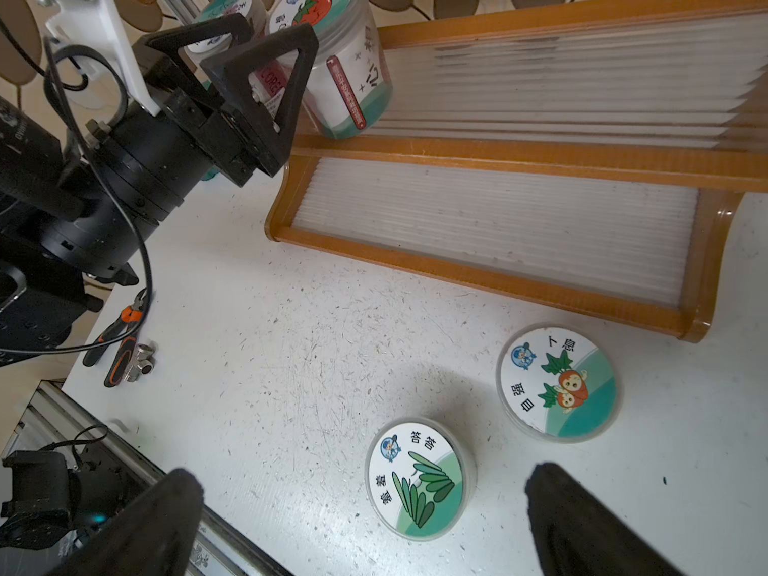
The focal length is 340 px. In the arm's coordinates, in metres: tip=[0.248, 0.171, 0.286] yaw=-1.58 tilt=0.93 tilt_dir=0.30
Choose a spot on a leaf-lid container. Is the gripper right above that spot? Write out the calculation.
Leaf-lid container: at (417, 479)
Going straight down, the gripper lands at: (453, 466)
Error right in the image ≈ -0.028 m
Error up in the image ≈ -0.009 m
Image right, in the arm's axes = (cos(yaw), sin(yaw)) = (cos(-1.58), sin(-1.58)) = (-0.009, -1.000)
Image up, in the arm's axes = (-sin(yaw), cos(yaw)) = (1.000, -0.009)
Move = error right × image right + error up × image up = -0.028 × (-0.009, -1.000) + (-0.009) × (1.000, -0.009) = (-0.009, 0.028) m
Goal = tip + move = (0.248, 0.171) + (-0.009, 0.028) = (0.239, 0.199) m
Distance to move = √((-0.009)² + 0.028²) = 0.029 m
Lined up (within 0.02 m)? 0.029 ≥ 0.02, so no
